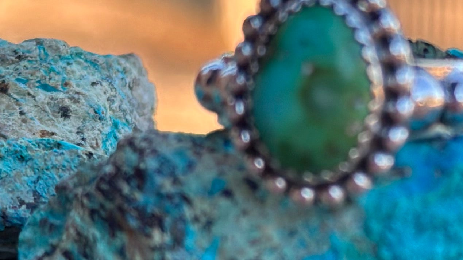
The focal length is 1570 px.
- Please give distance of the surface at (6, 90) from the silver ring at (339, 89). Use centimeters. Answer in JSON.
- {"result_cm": 5.0}
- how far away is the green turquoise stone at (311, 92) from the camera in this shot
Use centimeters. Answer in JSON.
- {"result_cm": 11.1}
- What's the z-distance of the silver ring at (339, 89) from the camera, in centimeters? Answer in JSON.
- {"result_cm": 11.0}
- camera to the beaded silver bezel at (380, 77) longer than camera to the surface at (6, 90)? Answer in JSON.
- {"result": false}
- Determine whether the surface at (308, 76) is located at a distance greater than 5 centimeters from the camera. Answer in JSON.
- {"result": true}
